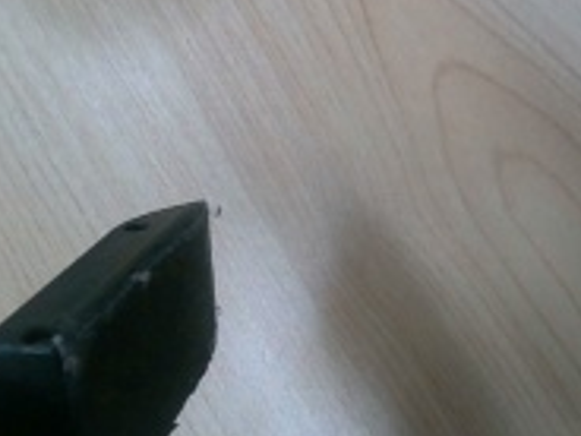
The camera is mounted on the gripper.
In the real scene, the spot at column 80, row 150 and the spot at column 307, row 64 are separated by 5 cm, point to point.
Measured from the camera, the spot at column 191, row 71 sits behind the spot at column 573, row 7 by 2 cm.
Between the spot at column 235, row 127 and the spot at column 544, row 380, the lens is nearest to the spot at column 544, row 380.
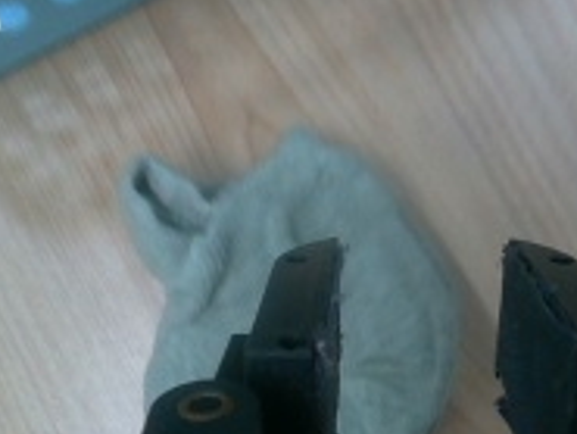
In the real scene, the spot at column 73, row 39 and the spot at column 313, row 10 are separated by 6 cm, point to point.
